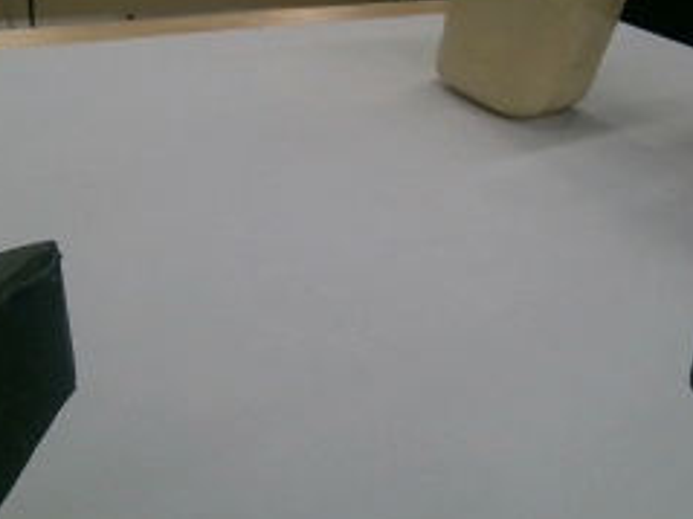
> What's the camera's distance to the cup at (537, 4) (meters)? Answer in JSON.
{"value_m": 0.35}
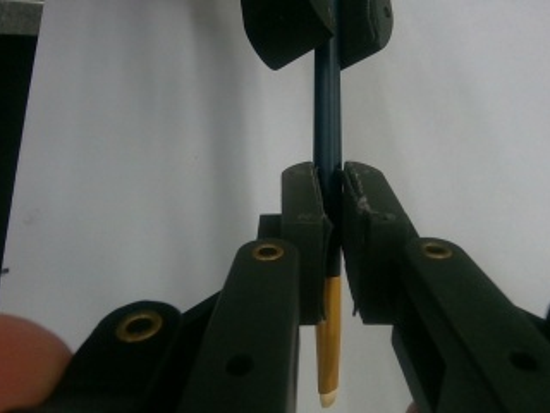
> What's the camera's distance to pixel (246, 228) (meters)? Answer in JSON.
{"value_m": 0.16}
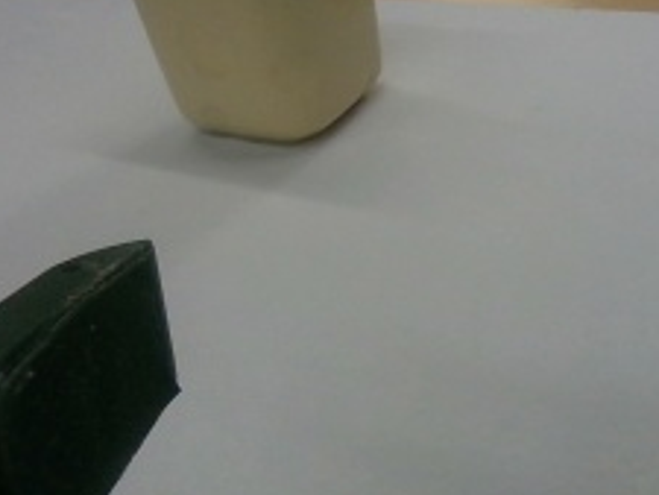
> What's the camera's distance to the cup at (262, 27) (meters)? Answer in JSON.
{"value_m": 0.26}
